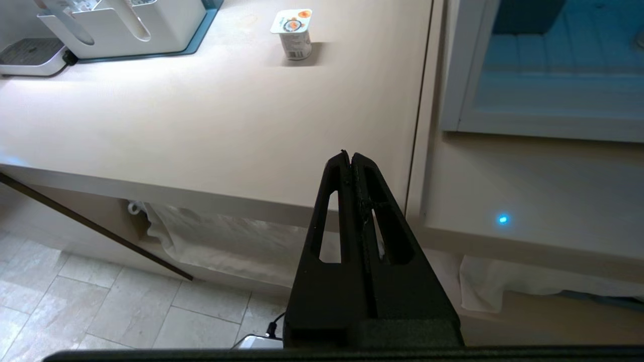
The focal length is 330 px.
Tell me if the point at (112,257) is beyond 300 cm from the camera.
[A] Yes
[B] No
B
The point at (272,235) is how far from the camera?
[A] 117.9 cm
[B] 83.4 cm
B
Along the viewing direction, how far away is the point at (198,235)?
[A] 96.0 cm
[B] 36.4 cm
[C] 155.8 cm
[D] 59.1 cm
A
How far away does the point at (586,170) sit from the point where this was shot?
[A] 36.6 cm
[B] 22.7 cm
A
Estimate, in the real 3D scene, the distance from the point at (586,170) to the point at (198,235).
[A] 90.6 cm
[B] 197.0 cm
A
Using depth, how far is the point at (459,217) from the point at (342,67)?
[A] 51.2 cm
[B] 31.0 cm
B
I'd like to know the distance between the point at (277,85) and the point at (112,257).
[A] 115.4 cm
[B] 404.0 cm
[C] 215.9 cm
A
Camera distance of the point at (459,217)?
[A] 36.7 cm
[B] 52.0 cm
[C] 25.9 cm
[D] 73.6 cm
A
